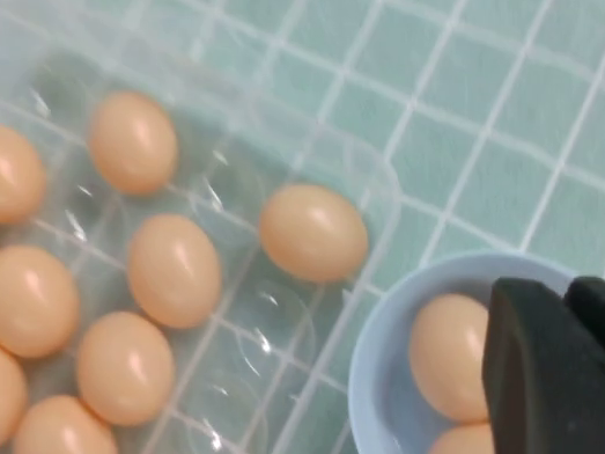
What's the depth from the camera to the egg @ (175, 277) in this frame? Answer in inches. 12.4 inches.
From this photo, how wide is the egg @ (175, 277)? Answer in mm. 42 millimeters.
